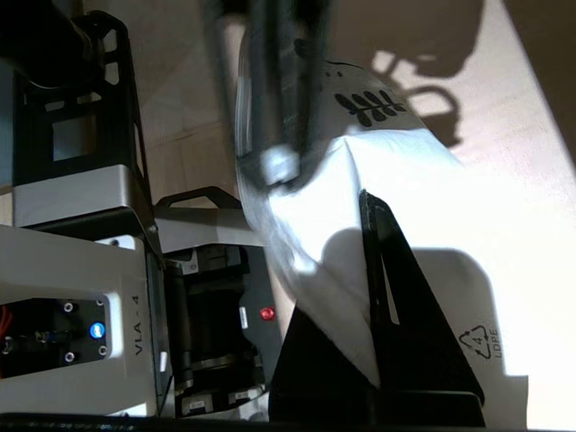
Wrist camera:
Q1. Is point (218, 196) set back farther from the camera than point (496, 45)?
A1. Yes

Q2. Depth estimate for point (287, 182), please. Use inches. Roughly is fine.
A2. 4 in

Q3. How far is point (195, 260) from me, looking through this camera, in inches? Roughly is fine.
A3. 34 in

